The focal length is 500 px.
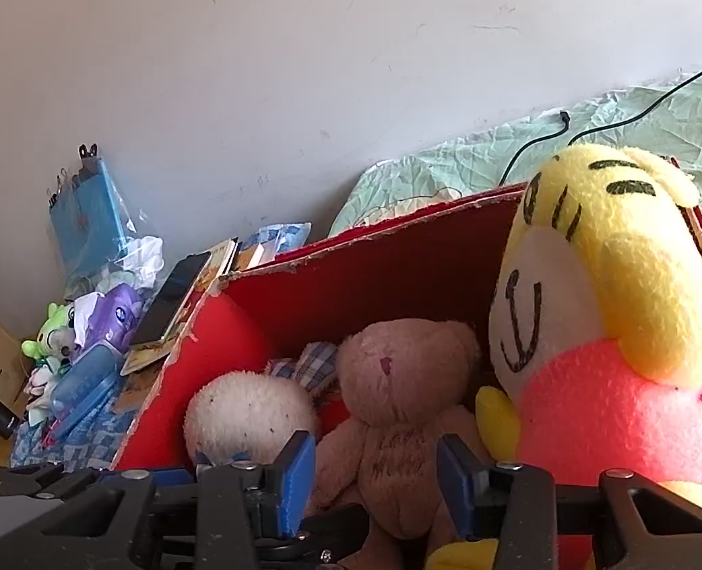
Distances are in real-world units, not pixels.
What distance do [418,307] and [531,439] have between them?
0.162m

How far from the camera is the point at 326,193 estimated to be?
2.522 feet

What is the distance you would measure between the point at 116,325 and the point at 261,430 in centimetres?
59.9

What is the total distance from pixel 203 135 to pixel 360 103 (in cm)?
26.3

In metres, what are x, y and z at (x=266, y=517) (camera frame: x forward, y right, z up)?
(0.092, -0.017, -0.046)

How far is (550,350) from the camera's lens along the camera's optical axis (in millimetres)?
147

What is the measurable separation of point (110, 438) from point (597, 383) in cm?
57.8

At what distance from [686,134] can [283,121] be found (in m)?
0.527

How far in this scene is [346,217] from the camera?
24.74 inches

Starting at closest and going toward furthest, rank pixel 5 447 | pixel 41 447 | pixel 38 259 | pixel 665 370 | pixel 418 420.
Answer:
pixel 665 370 < pixel 418 420 < pixel 41 447 < pixel 5 447 < pixel 38 259

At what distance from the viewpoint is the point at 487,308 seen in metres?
0.281

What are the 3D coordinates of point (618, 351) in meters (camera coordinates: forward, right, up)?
(0.124, 0.073, -0.017)

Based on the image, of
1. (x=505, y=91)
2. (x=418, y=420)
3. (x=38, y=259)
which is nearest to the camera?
(x=418, y=420)

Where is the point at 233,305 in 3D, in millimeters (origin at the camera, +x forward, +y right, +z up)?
(347, -82, -14)

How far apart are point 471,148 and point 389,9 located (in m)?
0.205

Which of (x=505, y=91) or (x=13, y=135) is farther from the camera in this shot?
(x=13, y=135)

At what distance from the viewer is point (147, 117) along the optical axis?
0.748 m

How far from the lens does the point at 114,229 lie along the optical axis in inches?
31.89

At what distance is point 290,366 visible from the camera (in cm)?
34.2

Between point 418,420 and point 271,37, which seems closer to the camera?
point 418,420

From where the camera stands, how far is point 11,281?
1229mm

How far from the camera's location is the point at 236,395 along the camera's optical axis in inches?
10.03
